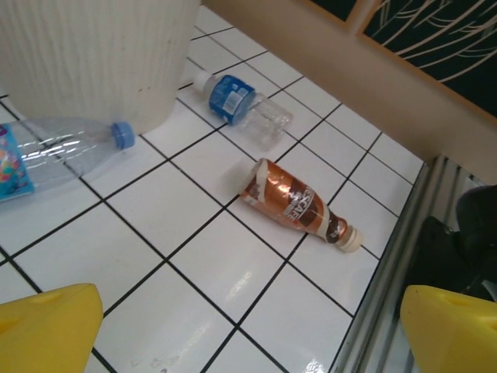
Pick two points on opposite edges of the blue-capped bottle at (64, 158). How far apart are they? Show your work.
True size ~ 6.6 cm
Opposite edges: (57, 118), (69, 180)
Apparent size = sqrt((69 - 57)**2 + (180 - 118)**2) = 63 px
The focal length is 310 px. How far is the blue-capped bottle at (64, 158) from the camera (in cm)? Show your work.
Distance from the camera = focal length * true size / apparent size = 310 * 6.6 / 63 = 32.5 cm
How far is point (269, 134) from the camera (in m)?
0.465
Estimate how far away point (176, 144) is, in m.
0.427
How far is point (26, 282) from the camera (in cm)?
27.3
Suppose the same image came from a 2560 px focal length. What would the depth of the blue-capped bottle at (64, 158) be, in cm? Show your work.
Distance from the camera = focal length * true size / apparent size = 2560 * 6.6 / 63 = 268.2 cm
